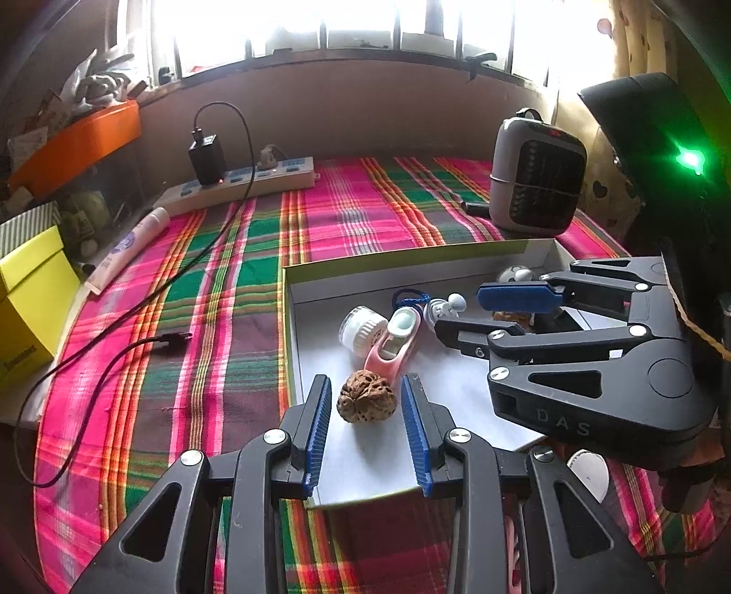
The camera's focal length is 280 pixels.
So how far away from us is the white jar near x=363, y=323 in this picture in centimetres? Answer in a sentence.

The camera is 15.8 cm from the white jar near x=363, y=323.

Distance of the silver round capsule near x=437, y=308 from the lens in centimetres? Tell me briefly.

Roughly 17.7 cm from the viewpoint.

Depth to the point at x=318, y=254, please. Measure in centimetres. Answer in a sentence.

It's about 24.8 cm away.

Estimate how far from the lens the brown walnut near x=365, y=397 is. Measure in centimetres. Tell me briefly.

12.4 cm.

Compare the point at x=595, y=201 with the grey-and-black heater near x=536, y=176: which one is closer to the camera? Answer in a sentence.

The grey-and-black heater near x=536, y=176 is closest.

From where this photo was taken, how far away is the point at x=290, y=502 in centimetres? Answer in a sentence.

It's about 11.5 cm away.

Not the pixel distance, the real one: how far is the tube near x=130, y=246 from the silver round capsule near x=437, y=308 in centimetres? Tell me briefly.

Roughly 34.8 cm.

